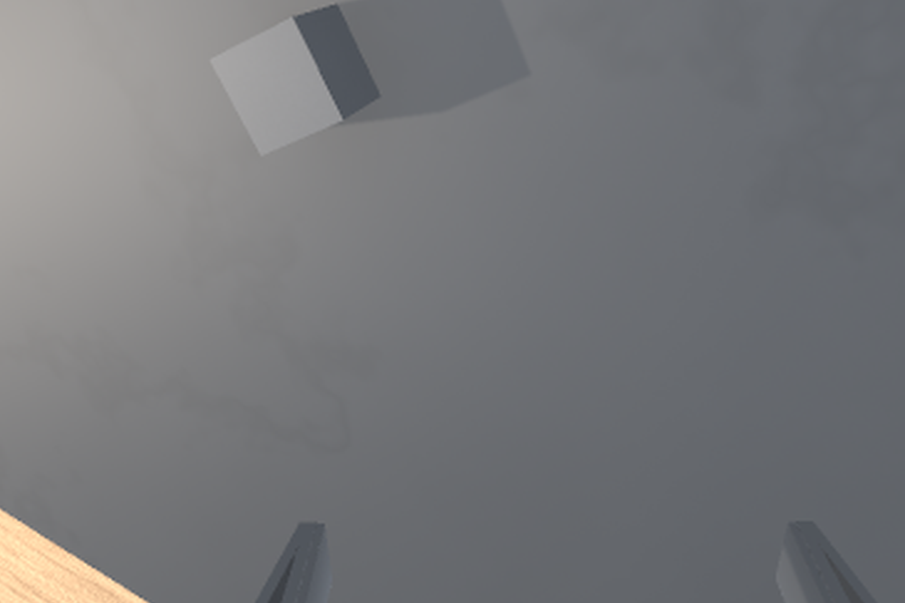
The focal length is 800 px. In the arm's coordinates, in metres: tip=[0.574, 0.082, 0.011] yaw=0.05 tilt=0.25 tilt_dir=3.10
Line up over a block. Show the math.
Block: pixel (296, 78)
Spot straight below the gripper: (597, 368)
Error right in the image ≈ -0.056 m
Error up in the image ≈ 0.065 m
Image right, in the arm's axes = (cos(yaw), sin(yaw)) = (cos(0.05), sin(0.05)) = (0.999, 0.050)
Image up, in the arm's axes = (-sin(yaw), cos(yaw)) = (-0.050, 0.999)
Move = error right × image right + error up × image up = -0.056 × (0.999, 0.050) + 0.065 × (-0.050, 0.999) = (-0.059, 0.062) m
New position = tip + move = (0.574, 0.082) + (-0.059, 0.062) = (0.515, 0.144) m
Length of the move = √((-0.059)² + 0.062²) = 0.086 m
Already lined up (within 0.02 m)? 0.086 ≥ 0.02, so no
